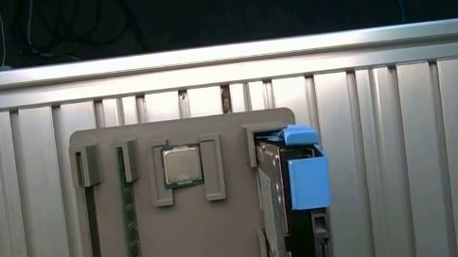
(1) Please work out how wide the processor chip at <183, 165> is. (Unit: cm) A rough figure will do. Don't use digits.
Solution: Three centimetres
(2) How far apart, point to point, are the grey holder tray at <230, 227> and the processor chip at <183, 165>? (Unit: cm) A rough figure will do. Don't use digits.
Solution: Seven centimetres
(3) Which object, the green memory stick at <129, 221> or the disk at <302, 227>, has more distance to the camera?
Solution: The green memory stick
